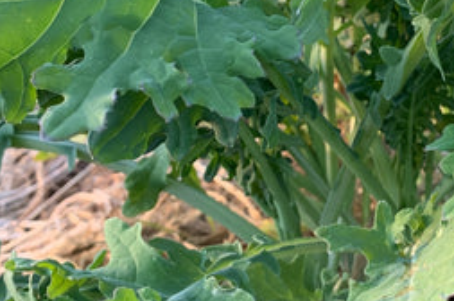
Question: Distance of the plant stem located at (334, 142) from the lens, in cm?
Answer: I'd say 92.2 cm.

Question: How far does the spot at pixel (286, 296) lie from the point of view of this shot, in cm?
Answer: Close to 86.7 cm.

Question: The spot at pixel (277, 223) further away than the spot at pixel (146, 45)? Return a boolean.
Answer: True

